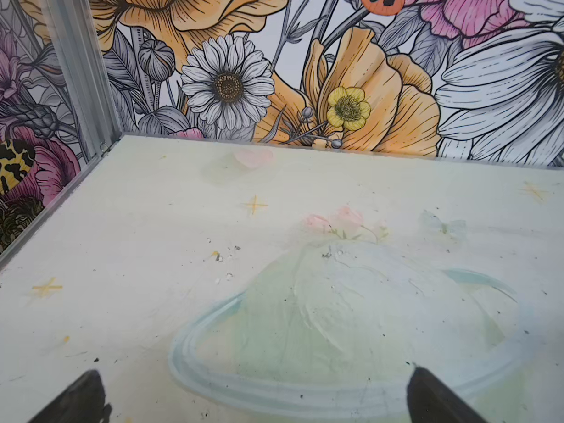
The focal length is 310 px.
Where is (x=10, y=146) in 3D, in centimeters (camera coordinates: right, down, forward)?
(-29.7, -6.7, 31.6)

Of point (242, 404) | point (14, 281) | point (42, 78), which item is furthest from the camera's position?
point (42, 78)

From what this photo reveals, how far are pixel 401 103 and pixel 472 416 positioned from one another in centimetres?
41.8

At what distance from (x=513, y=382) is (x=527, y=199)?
0.24 metres

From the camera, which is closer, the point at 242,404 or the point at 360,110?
the point at 242,404

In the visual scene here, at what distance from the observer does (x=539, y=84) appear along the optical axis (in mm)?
413

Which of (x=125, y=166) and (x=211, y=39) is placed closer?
(x=125, y=166)

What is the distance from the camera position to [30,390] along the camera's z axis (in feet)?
0.59

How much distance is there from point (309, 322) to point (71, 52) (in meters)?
0.42

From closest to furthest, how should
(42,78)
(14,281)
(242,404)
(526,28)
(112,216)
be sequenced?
(242,404), (14,281), (112,216), (42,78), (526,28)

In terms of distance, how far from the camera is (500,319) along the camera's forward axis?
0.816 feet

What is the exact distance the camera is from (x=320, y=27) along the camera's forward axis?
1.269ft

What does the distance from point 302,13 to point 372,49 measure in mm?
98

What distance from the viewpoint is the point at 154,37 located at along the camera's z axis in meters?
0.40

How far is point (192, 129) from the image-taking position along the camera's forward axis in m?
0.47

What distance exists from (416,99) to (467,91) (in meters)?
0.06

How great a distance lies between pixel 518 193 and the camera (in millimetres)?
386

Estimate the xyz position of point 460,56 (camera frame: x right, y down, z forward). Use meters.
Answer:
(0.216, -0.177, 0.397)

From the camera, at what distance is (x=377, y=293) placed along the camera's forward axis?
25.8 centimetres

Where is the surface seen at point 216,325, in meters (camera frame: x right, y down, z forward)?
(-0.049, 0.078, 0.225)

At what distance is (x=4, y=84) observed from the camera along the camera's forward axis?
0.30 meters

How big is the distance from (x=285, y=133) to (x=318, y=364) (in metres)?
0.33

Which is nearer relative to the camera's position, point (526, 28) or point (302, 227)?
point (302, 227)
